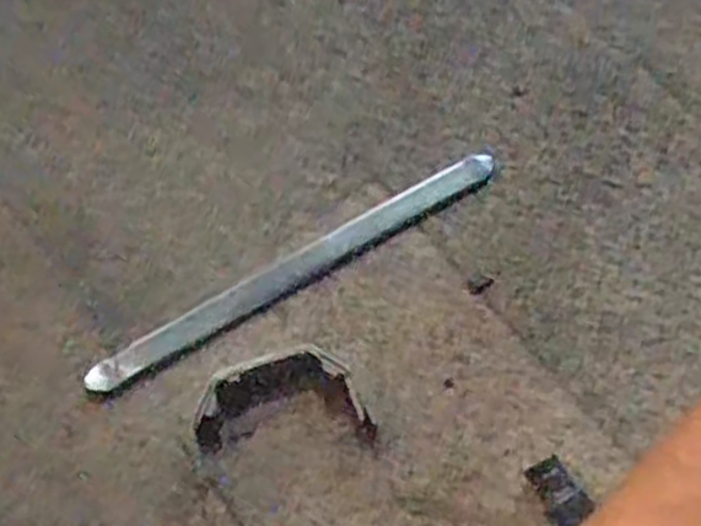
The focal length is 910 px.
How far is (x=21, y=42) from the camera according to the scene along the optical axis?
0.647m

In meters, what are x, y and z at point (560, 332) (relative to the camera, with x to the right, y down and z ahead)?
(0.131, 0.043, 0.566)

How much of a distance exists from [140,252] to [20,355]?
0.319ft

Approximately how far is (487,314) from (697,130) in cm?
19.4

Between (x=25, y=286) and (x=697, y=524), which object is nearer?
(x=697, y=524)

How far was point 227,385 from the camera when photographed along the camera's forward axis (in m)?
0.550

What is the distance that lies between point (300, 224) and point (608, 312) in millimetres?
205

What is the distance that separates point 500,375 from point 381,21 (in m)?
0.263

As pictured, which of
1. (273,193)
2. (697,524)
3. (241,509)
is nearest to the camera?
(697,524)

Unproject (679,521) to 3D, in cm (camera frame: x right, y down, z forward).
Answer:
(11.5, 9.1, 31.5)

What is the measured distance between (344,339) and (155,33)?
0.266 meters

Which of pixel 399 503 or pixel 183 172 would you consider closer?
pixel 399 503

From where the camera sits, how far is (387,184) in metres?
0.604

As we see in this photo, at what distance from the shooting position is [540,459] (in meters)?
0.536

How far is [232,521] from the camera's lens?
1.736 feet

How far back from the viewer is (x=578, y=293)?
22.59 inches

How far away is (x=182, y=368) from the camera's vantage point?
0.564 metres

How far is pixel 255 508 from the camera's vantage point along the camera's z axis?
0.532 metres

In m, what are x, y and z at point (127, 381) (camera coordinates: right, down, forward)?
(-0.136, 0.072, 0.559)

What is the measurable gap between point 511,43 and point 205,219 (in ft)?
0.797

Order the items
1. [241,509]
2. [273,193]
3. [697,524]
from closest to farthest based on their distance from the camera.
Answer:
[697,524] < [241,509] < [273,193]

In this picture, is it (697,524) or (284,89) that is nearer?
(697,524)

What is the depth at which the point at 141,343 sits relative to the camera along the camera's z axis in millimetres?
561
